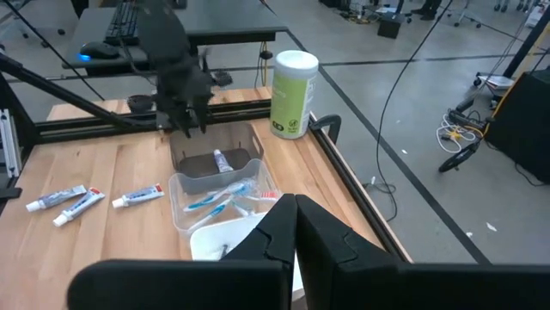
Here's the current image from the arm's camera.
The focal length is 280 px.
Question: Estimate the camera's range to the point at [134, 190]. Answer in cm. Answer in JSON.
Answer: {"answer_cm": 54.6}

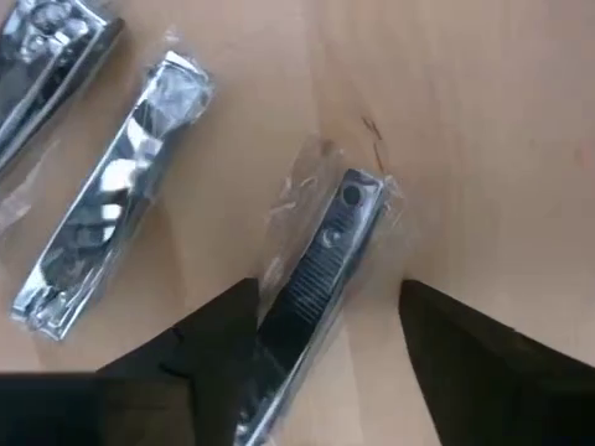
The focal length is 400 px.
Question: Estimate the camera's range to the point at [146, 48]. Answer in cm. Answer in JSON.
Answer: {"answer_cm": 8.7}

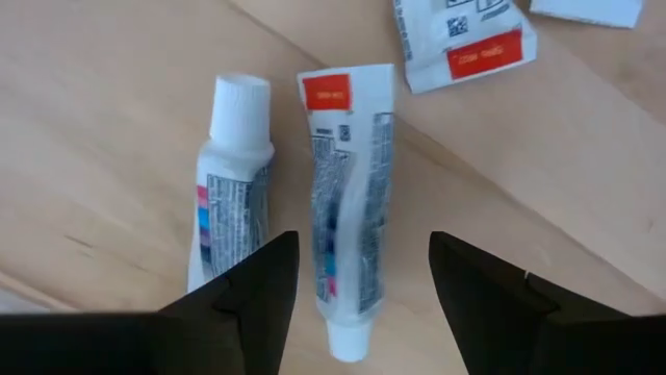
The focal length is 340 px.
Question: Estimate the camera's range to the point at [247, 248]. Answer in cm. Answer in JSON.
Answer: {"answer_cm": 10.9}

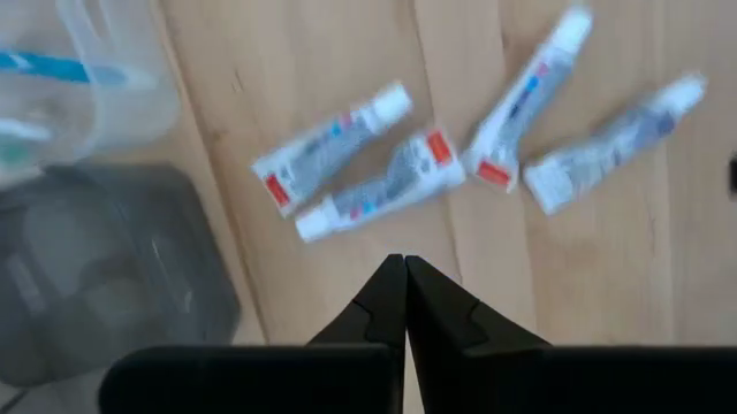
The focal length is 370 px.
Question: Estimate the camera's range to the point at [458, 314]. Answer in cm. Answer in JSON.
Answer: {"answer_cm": 6.9}

